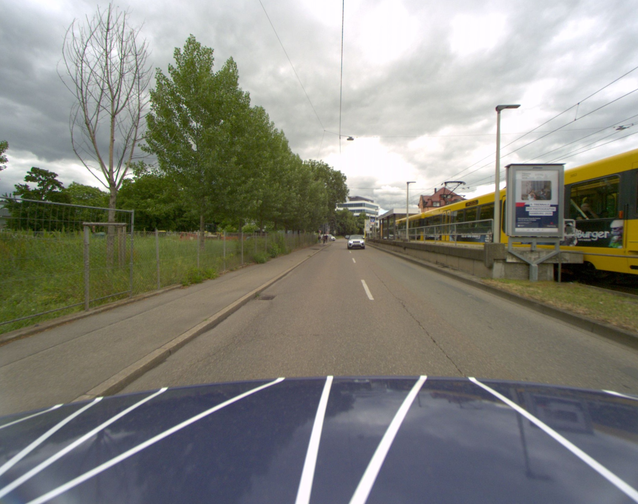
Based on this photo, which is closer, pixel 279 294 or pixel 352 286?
pixel 279 294

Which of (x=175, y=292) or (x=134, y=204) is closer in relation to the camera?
(x=175, y=292)

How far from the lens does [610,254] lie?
669cm

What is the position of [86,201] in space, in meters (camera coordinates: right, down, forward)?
(-54.80, -11.97, 67.16)

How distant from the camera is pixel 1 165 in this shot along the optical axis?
16.8 m

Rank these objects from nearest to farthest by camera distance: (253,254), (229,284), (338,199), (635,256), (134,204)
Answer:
(635,256) < (229,284) < (253,254) < (134,204) < (338,199)

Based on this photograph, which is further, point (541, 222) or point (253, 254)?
point (253, 254)

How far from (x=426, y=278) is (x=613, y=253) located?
16.1 feet

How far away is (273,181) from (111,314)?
13.5 meters

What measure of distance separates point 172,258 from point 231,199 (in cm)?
364

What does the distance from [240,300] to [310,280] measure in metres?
3.74

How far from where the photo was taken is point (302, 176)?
2432 cm

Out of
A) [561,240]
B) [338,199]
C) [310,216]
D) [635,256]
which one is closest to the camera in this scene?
[635,256]

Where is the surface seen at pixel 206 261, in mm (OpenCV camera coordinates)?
(-4571, 378, 11512)

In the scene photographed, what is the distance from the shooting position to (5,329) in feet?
20.5

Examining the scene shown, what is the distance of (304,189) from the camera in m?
27.2

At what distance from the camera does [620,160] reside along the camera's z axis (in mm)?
6379

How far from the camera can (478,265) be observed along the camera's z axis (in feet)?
28.0

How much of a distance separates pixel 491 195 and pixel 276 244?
42.5 ft

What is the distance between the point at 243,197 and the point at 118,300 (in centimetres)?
757

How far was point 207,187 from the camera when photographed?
37.8 ft

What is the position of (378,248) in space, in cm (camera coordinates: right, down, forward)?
(637, -38, 2922)

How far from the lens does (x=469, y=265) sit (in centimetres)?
919
